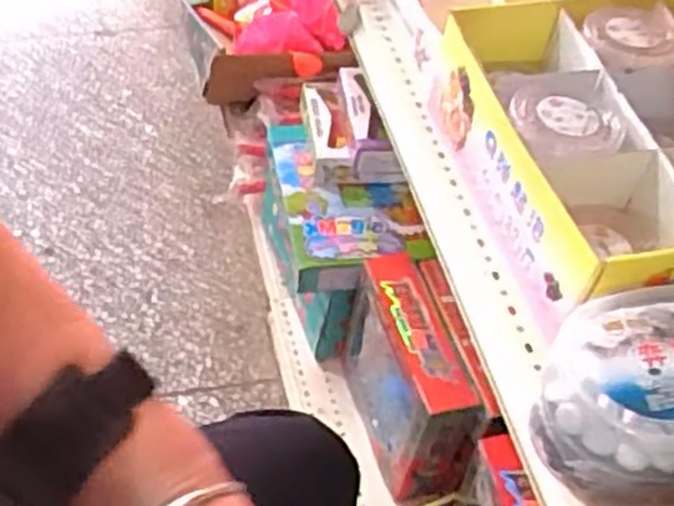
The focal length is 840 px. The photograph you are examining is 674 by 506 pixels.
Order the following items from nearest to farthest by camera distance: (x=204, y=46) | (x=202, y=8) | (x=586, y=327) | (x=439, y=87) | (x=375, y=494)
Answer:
1. (x=586, y=327)
2. (x=439, y=87)
3. (x=375, y=494)
4. (x=204, y=46)
5. (x=202, y=8)

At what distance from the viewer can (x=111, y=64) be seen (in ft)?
5.21

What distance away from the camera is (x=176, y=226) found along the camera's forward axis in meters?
1.37

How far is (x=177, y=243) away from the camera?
134.7cm

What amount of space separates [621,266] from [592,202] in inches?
4.00

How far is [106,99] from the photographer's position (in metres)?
1.53

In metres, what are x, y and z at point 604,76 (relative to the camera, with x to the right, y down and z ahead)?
(0.186, -0.124, 0.615)

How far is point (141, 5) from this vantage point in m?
1.73

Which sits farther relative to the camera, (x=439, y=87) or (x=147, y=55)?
(x=147, y=55)

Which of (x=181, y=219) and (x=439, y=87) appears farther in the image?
(x=181, y=219)

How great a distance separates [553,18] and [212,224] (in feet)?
2.74

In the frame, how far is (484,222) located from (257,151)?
2.159ft

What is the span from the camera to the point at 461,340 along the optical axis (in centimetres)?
85.9

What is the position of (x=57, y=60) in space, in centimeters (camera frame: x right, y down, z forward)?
(-55.0, -38.0, 161.9)

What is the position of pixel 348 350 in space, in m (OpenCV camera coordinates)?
(0.012, 0.117, 1.013)

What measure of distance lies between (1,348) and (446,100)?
43.3 centimetres

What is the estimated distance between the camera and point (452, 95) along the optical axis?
64.9 centimetres

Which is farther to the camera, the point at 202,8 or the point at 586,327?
the point at 202,8

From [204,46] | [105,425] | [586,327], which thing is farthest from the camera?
[204,46]

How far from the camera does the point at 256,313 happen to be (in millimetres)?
1257

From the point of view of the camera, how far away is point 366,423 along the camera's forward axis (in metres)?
1.00

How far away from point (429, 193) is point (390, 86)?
0.422ft

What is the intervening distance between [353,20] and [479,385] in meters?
0.37
